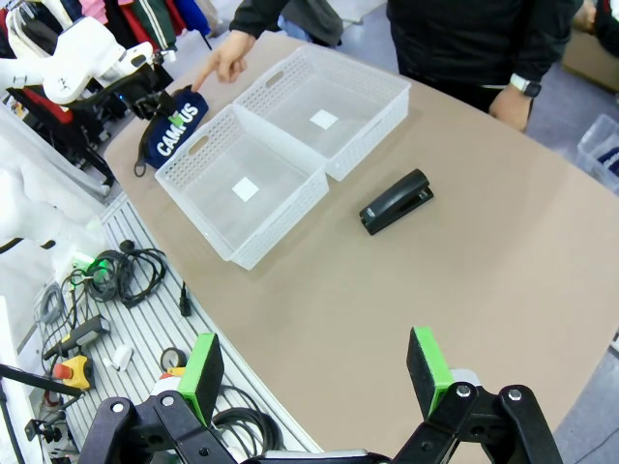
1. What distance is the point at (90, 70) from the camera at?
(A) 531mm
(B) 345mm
A
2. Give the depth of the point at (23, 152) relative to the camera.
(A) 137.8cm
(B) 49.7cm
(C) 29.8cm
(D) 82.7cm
A
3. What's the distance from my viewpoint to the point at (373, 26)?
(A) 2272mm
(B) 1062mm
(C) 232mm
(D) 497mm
A
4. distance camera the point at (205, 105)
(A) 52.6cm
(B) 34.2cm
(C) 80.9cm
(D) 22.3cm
C
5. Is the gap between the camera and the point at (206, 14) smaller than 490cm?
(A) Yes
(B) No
A
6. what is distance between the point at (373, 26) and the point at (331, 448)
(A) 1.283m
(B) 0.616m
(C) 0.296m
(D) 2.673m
D
